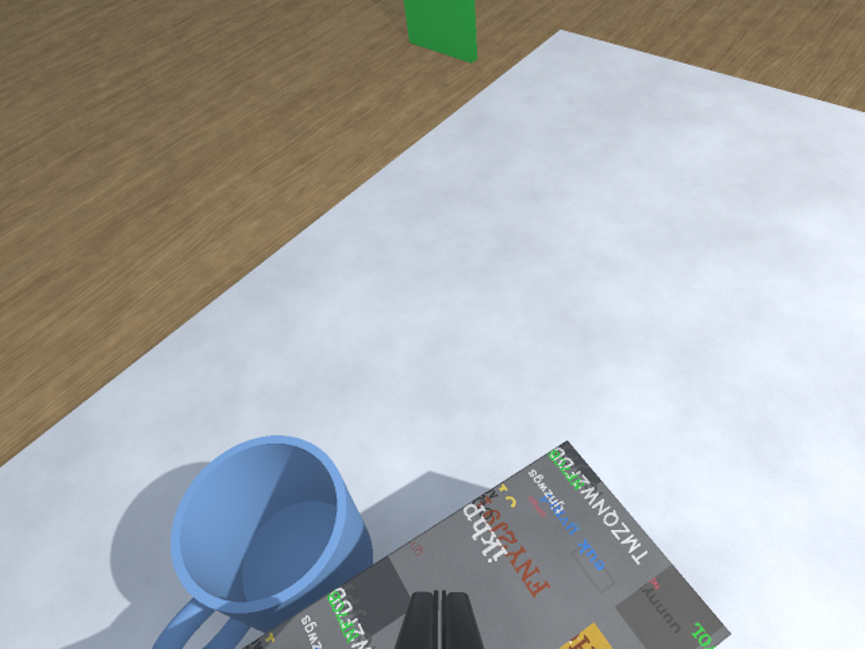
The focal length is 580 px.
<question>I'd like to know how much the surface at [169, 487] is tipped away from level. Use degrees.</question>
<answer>0</answer>
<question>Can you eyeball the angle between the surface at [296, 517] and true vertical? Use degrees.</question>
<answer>90</answer>
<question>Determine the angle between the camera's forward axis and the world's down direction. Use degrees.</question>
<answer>38</answer>
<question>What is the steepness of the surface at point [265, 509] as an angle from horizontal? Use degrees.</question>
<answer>88</answer>
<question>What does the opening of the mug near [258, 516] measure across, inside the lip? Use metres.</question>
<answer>0.064</answer>
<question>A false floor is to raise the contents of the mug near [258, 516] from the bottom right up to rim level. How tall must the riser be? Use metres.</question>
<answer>0.064</answer>
